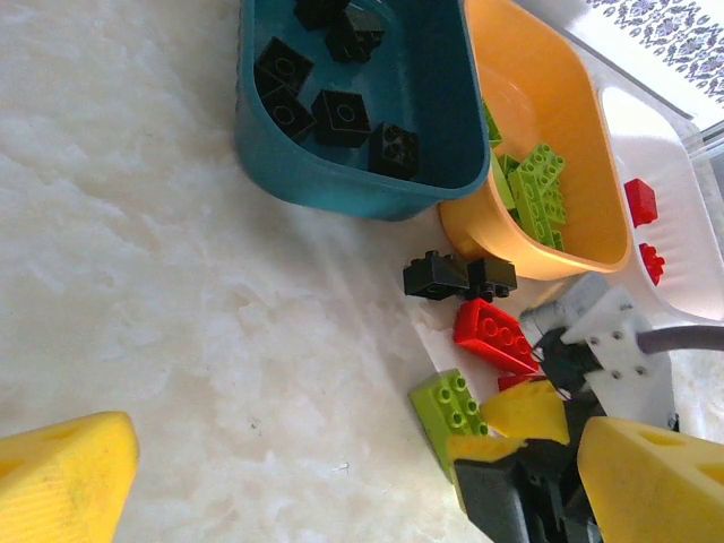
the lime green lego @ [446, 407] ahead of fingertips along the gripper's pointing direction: 139 mm
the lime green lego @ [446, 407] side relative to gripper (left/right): right
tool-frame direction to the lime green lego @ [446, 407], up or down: down
